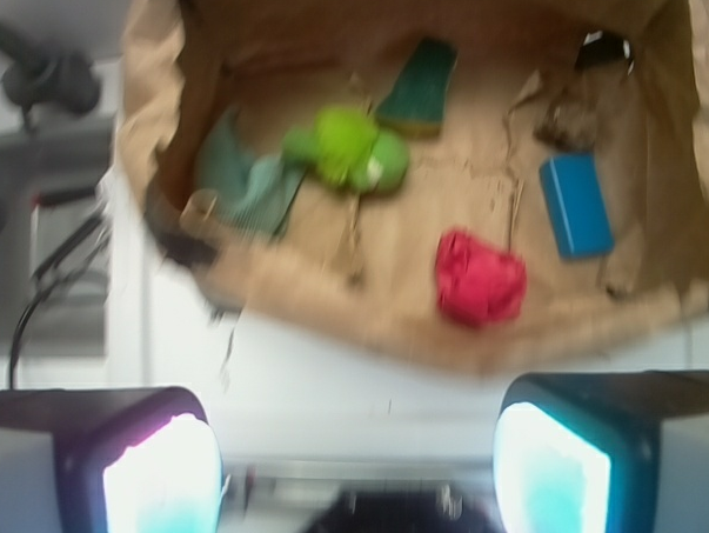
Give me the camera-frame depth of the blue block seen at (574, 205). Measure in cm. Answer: 23.3
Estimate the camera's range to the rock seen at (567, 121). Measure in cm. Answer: 22.4
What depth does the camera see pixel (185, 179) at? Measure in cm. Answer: 21.9
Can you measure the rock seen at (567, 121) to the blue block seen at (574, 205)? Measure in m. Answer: 0.049
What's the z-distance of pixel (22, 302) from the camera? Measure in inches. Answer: 10.0
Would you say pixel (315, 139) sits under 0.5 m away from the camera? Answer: yep
